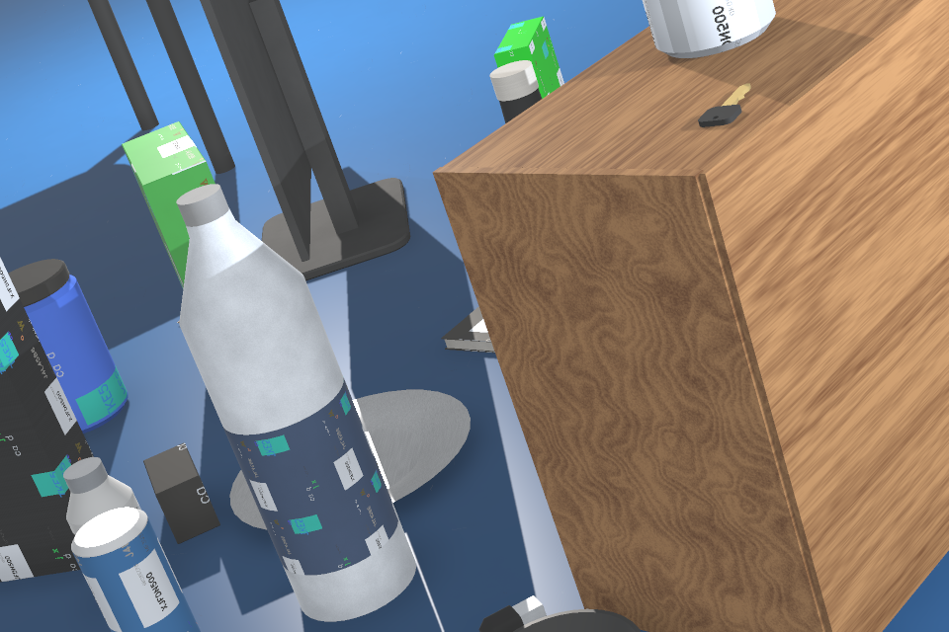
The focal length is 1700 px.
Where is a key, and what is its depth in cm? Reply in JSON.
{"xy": [725, 110], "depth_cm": 90.3}
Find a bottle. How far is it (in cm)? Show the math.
Position in the image: (289, 417)
Opposite edges: (193, 189), (374, 610)
Size in the image = √((374 - 193)² + (610 - 189)²) = 458 px
Real size ≈ 31.7 cm
Distance = focal length · real size / size in the image = 1700 · 31.7 / 458 = 117.7 cm
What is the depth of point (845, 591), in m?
0.958
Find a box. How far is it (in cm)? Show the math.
Position in the image: (181, 493)
Opposite edges: (159, 502), (202, 484)
Size in the image = √((202 - 159)² + (502 - 484)²) = 47 px
Real size ≈ 3.6 cm
Distance = focal length · real size / size in the image = 1700 · 3.6 / 47 = 130.2 cm
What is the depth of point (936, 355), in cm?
101.2
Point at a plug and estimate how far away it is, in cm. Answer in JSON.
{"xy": [513, 616], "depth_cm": 108.8}
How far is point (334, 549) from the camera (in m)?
1.157
